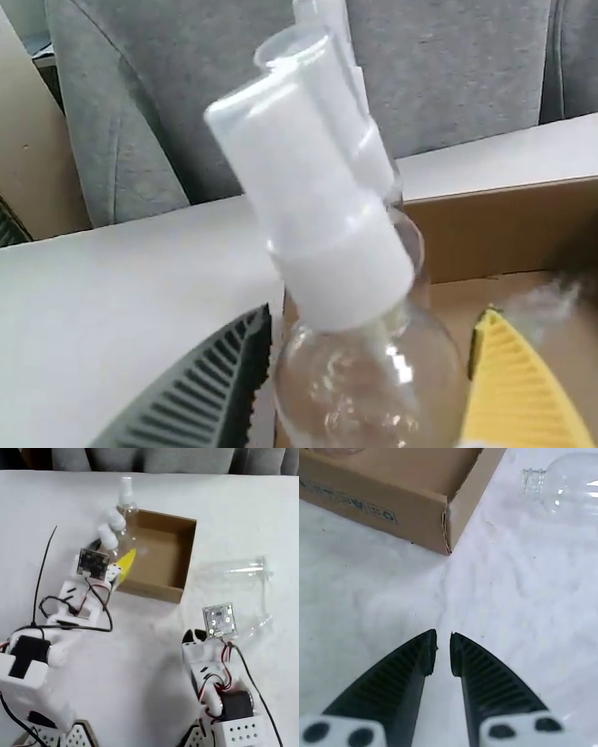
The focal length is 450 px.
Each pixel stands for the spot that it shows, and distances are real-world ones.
[INFO] the spot at (511, 1) to the spot at (268, 15) dist: 7in
[INFO] depth gap the spot at (201, 142) vs the spot at (509, 294): 6in
[INFO] d(the spot at (567, 349), the spot at (201, 142)): 12in
[INFO] d(the spot at (550, 350), the spot at (69, 33)): 15in
[INFO] deeper of the spot at (567, 349) and the spot at (268, 15): the spot at (268, 15)
[INFO] closer to camera (the spot at (69, 33) vs the spot at (550, 350)): the spot at (550, 350)
[INFO] lens-to-spot at (511, 1) distance: 14in
